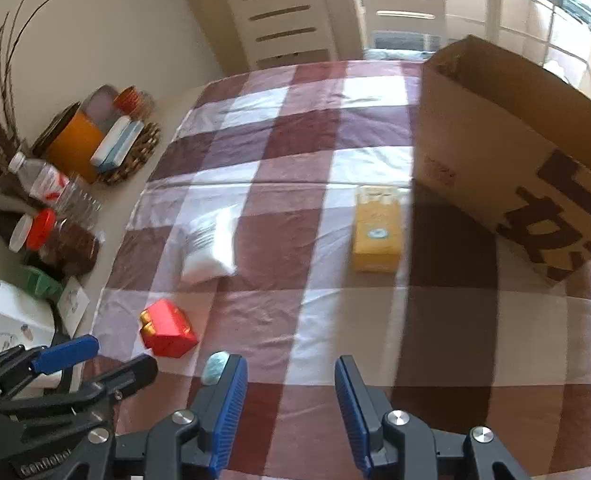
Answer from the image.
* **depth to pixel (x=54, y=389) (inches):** 12
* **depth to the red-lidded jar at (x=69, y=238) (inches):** 14
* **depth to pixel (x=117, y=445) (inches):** 2
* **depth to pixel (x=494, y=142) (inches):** 8
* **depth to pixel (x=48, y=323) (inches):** 14
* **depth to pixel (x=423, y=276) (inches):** 11
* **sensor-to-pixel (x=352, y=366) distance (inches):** 4
